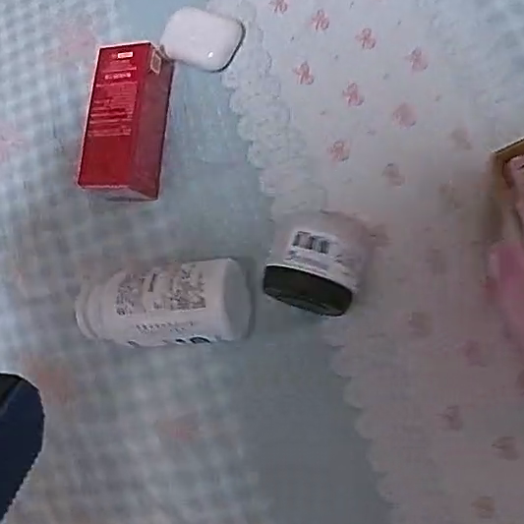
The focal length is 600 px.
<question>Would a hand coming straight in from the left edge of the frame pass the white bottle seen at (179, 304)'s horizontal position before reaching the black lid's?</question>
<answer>yes</answer>
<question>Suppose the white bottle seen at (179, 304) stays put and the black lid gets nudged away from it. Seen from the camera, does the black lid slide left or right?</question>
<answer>right</answer>
